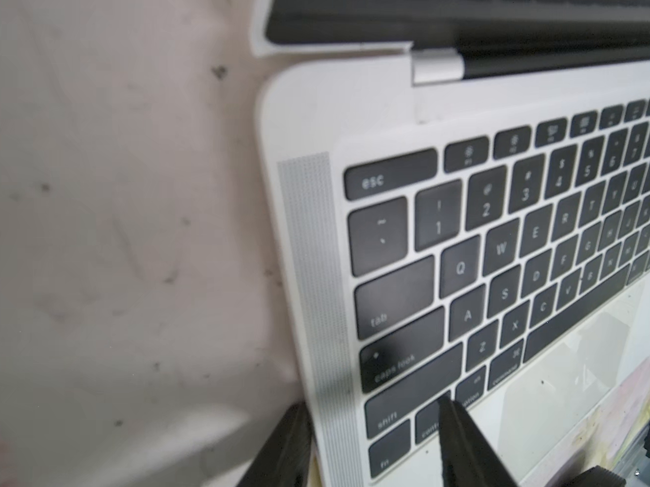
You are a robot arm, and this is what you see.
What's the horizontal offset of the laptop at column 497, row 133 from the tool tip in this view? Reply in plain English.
The left/right displacement of the laptop at column 497, row 133 relative to the tool tip is 1.3 inches right.
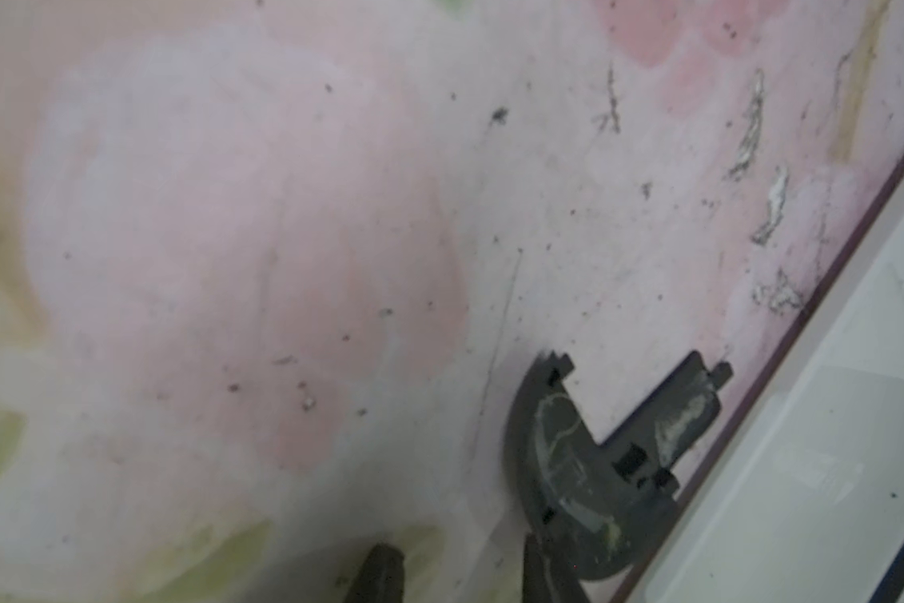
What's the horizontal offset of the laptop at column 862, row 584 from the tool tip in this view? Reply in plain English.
The left/right displacement of the laptop at column 862, row 584 relative to the tool tip is 4.7 inches right.
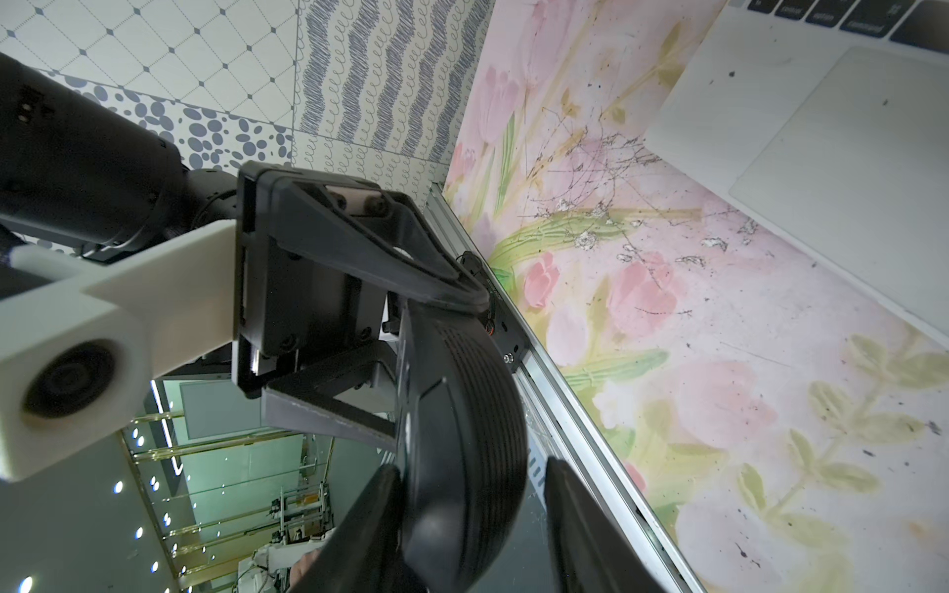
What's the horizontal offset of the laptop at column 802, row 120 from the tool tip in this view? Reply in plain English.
The left/right displacement of the laptop at column 802, row 120 relative to the tool tip is 7.7 inches right.
